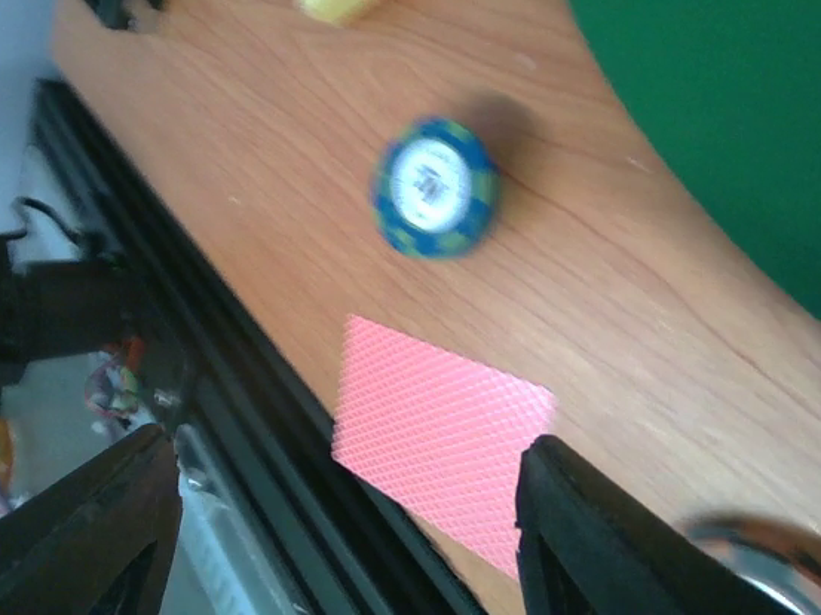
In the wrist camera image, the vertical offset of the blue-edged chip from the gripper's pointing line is 1.5 cm up.
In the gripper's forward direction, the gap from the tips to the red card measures 8.5 cm.
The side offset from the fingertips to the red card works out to 2.9 cm to the right.
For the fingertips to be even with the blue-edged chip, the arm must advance 9.1 cm.
